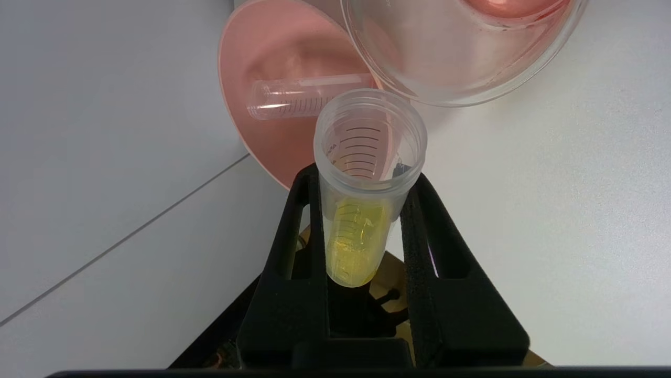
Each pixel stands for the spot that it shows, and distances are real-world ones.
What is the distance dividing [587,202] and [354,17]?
20.1 centimetres

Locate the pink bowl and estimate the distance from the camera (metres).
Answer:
(277, 142), 0.295 metres

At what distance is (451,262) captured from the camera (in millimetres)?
86

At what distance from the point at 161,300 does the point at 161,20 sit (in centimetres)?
37.1

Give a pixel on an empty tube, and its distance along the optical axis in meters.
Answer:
(299, 97), 0.269 meters

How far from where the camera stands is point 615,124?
0.19 metres

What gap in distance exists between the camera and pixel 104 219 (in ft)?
1.04

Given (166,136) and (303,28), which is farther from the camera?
(166,136)

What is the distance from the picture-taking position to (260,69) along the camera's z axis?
27.0 centimetres

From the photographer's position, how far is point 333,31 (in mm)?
248

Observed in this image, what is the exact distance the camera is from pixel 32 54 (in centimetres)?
20.6

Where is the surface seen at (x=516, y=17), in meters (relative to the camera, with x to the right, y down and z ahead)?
(0.104, -0.095, 0.188)

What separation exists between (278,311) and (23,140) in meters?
0.26

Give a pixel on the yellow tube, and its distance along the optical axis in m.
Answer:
(361, 209), 0.106 m

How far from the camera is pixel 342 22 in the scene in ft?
0.58

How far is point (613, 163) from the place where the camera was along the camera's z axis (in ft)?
0.66

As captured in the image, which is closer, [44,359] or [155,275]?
[44,359]

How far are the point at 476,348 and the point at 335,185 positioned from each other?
0.183 ft

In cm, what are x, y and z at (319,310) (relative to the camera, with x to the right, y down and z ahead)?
(-0.3, 2.7, 7.3)

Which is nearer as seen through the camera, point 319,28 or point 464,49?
point 464,49
